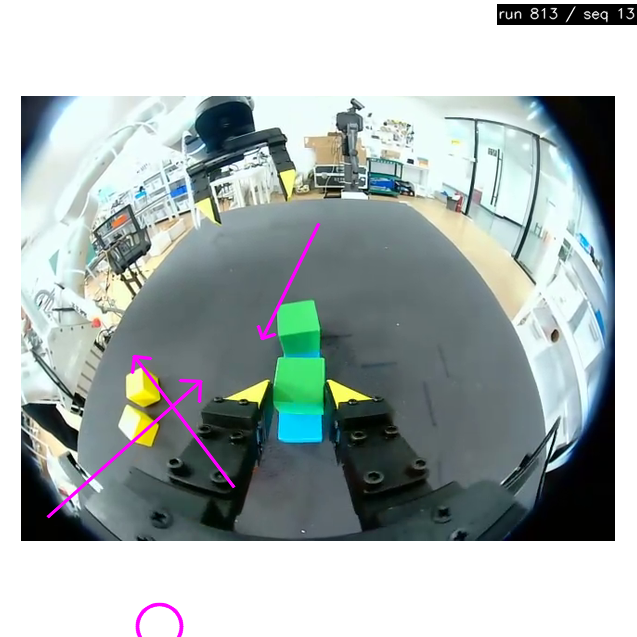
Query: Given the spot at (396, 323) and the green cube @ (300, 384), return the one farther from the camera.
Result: the spot at (396, 323)
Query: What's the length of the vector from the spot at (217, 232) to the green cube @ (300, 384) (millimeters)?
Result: 452mm
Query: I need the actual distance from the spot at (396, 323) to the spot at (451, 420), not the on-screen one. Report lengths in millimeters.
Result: 124mm
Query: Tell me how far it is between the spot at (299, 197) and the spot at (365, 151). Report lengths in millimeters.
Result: 1553mm
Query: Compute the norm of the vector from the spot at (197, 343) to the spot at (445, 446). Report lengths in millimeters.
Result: 280mm
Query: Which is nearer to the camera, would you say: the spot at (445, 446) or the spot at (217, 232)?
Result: the spot at (445, 446)
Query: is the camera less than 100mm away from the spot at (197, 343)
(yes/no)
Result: no
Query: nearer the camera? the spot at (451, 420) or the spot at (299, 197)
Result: the spot at (451, 420)
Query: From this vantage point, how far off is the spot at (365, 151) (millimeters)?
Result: 2494mm
